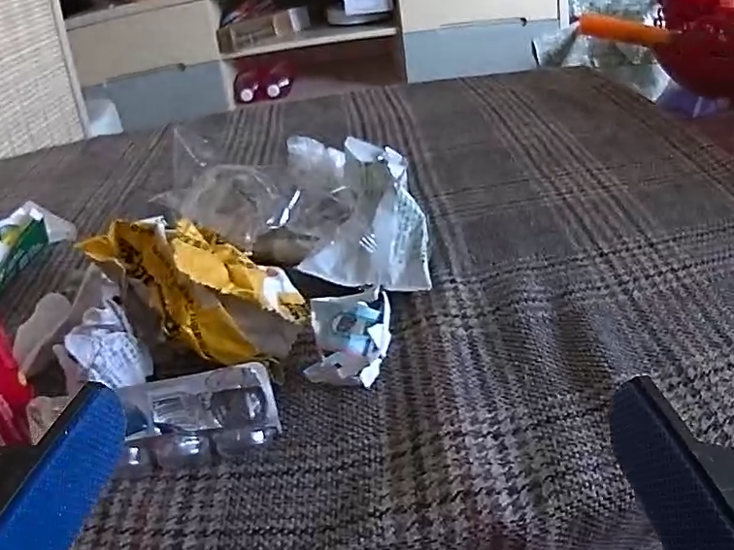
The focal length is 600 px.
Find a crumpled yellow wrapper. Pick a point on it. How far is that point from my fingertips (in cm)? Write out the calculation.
Where the fingertips would meet: pixel (367, 387), depth ~ 12.9 cm
Crumpled yellow wrapper: pixel (200, 283), depth ~ 23.4 cm
Ahead = object depth - fingertip depth = 23.4 - 12.9 = 10.5 cm
Right of the fingertips ~ -6.6 cm
Down from the fingertips ~ -1.2 cm
Distance = sqrt(ahead**2 + right**2 + down**2) = sqrt(10.5**2 + (-6.6)**2 + (-1.2)**2) = 12.5 cm
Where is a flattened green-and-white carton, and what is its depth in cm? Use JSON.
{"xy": [11, 244], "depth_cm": 35.9}
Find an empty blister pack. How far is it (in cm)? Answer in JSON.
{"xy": [200, 414], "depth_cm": 22.6}
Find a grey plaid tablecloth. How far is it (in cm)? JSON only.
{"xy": [608, 283], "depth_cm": 28.8}
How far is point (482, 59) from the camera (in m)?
1.601
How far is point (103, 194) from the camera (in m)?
0.481
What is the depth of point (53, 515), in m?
0.078
